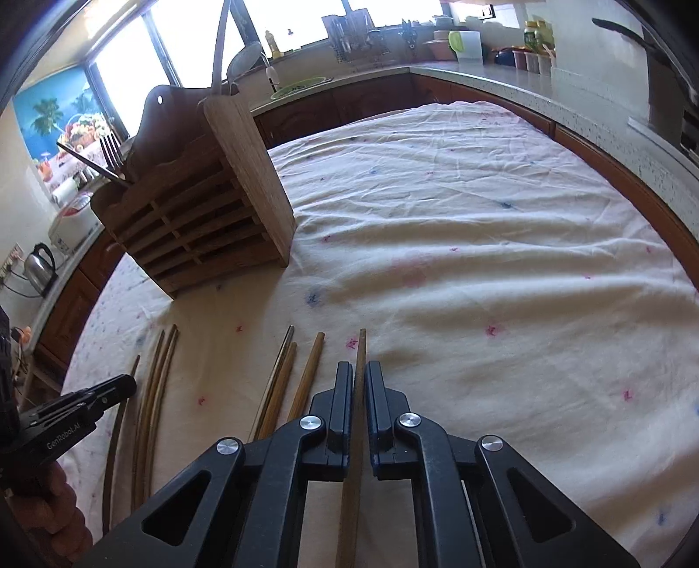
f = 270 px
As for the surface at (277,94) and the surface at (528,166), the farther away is the surface at (277,94).
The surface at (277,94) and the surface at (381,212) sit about 136.0 centimeters from each other.
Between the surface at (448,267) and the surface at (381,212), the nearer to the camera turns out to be the surface at (448,267).
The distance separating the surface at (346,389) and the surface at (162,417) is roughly 15.1 centimeters.
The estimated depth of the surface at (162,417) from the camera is 14.2 centimeters.
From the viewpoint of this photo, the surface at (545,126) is 26.2 centimeters away.
